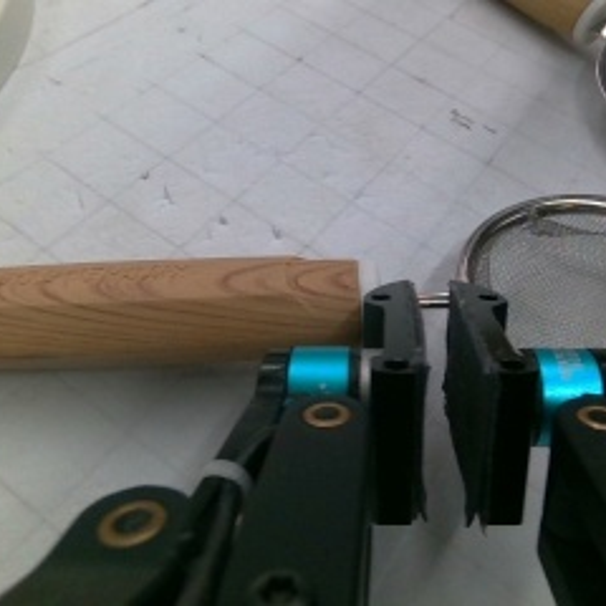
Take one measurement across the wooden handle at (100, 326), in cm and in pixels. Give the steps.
Actual size: about 1.8 cm
Opposite edges: (98, 266), (102, 364)
Size in the image = sqrt((102 - 98)^2 + (364 - 266)^2) = 98 px
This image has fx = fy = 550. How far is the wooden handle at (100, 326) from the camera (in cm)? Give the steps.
Distance = focal length * actual size / size in the image = 550 * 1.8 / 98 = 10.1 cm
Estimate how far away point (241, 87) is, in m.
0.166
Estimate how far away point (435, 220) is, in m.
0.149
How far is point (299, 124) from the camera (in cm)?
16.1
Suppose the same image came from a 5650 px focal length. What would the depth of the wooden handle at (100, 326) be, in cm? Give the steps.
Distance = focal length * actual size / size in the image = 5650 * 1.8 / 98 = 103.8 cm
